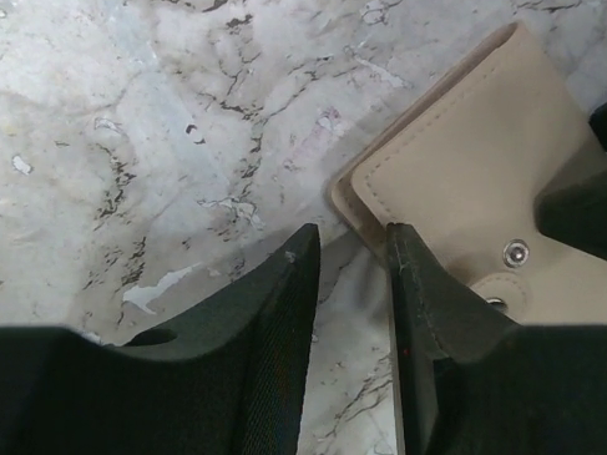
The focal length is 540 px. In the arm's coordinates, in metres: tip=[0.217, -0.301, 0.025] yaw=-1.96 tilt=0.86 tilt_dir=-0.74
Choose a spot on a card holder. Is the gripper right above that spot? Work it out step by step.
Card holder: at (469, 173)
Going straight down, the gripper lands at: (341, 228)
Gap right in the image ≈ 0.034 m
Gap up in the image ≈ 0.016 m
Image right, in the arm's axes = (cos(yaw), sin(yaw)) = (cos(-1.96), sin(-1.96)) = (-0.379, -0.925)
Image up, in the arm's axes = (-sin(yaw), cos(yaw)) = (0.925, -0.379)
Move = gap right * image right + gap up * image up = 0.034 * (-0.379, -0.925) + 0.016 * (0.925, -0.379) = (0.002, -0.038) m
Target = tip + move = (0.217, -0.301) + (0.002, -0.038) = (0.219, -0.339) m
Length of the move = sqrt(0.002^2 + (-0.038)^2) = 0.038 m
Lined up (within 0.02 m)? 0.038 >= 0.02, so no
